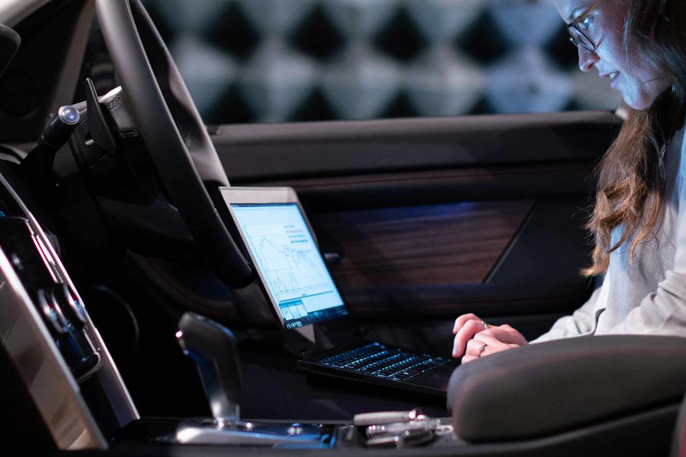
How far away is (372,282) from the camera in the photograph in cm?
197

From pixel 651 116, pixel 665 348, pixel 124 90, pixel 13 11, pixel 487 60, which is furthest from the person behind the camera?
pixel 487 60

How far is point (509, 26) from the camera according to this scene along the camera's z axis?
2.37m

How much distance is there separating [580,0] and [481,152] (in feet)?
2.45

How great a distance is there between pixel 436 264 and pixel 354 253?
0.18 m

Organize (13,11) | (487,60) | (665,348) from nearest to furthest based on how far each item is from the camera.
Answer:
(665,348)
(13,11)
(487,60)

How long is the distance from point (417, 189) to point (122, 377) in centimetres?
82

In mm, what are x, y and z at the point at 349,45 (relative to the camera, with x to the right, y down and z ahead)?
(17, -469, 2348)

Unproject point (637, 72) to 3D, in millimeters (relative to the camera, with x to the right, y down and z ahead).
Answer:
(416, -220, 1284)

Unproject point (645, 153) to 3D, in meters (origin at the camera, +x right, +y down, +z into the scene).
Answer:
(0.44, -0.11, 1.33)

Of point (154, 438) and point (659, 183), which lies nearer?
point (154, 438)

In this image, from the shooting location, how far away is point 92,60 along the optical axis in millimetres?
1952

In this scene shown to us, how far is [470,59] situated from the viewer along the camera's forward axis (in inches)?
92.6

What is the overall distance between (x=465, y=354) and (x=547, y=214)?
655mm

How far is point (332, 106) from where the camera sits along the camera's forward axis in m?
2.28

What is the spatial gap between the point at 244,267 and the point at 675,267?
558mm

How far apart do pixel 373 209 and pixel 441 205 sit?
0.15 meters

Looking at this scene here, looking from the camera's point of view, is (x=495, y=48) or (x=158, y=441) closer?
(x=158, y=441)

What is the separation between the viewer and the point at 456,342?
148cm

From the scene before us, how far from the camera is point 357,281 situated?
197 centimetres

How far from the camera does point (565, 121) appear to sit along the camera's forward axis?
2.06 m

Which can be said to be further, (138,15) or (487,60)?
(487,60)

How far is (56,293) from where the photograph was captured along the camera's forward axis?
3.47ft
